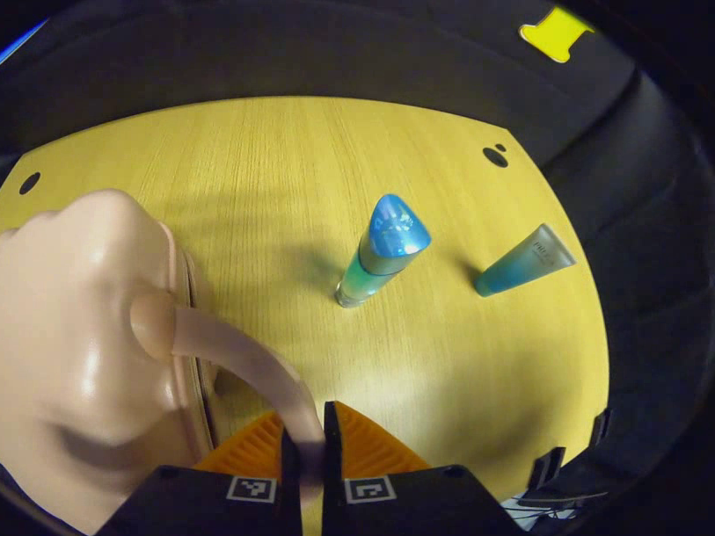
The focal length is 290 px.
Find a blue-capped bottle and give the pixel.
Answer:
(379, 253)

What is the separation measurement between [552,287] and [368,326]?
313 mm

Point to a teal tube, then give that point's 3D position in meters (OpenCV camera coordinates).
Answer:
[523, 262], at (0.165, -0.008, 0.244)

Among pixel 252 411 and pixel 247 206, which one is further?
pixel 247 206

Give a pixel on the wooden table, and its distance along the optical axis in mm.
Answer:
[280,160], 323 mm

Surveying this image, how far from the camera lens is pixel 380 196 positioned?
335mm

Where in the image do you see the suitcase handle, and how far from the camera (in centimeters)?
[244, 361], 10.1 centimeters

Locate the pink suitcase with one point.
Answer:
(76, 352)

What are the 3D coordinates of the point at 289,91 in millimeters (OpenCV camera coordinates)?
(-95, -330, 368)

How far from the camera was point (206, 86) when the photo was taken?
0.301 metres

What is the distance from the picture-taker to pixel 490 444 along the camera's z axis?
245mm

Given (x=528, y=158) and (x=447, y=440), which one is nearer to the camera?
(x=447, y=440)

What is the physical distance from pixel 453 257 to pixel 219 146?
1.122 feet

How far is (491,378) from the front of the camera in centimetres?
27.9

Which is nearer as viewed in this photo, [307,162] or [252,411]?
[252,411]

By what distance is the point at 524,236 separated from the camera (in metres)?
0.387

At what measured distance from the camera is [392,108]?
1.398 ft

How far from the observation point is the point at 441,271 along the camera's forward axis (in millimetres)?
316

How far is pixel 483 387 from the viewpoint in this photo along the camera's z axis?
0.892 ft

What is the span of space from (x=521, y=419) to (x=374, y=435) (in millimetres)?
298

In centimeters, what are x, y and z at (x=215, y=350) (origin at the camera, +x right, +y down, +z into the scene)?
(-5.7, 3.8, 10.0)

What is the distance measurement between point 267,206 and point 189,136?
0.191 m
